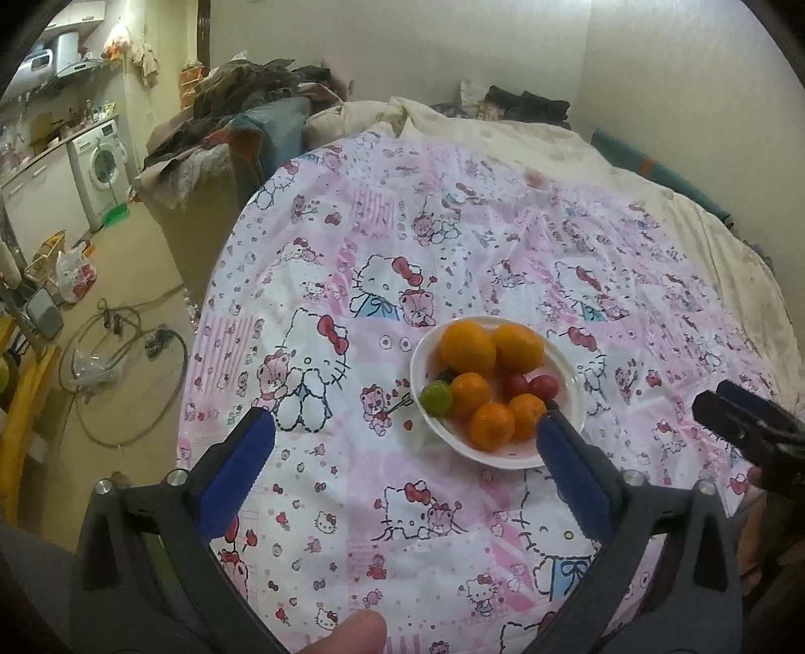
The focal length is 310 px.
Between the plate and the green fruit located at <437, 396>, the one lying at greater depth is the plate.
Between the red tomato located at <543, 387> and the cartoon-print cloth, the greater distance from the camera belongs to the cartoon-print cloth.
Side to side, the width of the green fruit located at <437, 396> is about 29 mm.
